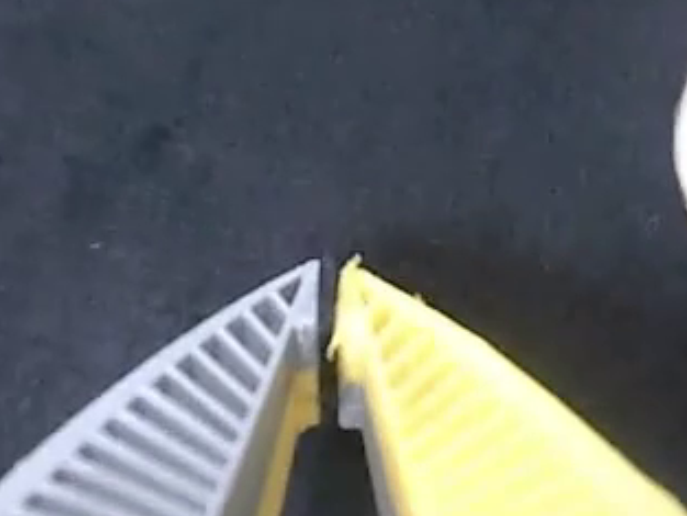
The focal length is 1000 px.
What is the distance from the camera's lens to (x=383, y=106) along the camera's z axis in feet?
0.459

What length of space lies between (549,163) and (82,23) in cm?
6.9

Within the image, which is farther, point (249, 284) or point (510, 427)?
point (249, 284)

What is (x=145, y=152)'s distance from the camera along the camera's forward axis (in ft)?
0.459

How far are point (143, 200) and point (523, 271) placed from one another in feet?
0.177

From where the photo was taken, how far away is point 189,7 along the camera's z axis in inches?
5.49

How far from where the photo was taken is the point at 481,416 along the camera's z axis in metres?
0.104

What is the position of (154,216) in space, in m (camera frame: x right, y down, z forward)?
(-0.026, -0.006, 0.140)

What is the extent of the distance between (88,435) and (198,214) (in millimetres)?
46

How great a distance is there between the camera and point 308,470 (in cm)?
14.1

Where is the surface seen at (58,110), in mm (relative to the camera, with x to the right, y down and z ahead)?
(-40, -21, 140)

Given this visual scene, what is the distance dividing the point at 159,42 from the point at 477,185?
1.94 inches

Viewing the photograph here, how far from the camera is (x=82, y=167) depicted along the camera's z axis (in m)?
0.140

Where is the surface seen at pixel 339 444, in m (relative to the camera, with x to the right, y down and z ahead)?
(-0.001, 0.025, 0.140)

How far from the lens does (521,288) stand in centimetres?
14.1

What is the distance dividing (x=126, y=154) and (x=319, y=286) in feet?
0.107

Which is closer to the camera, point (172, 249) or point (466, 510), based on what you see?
point (466, 510)

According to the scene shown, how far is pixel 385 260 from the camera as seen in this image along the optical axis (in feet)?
0.461

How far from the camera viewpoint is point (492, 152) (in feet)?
0.460

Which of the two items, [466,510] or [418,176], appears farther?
[418,176]
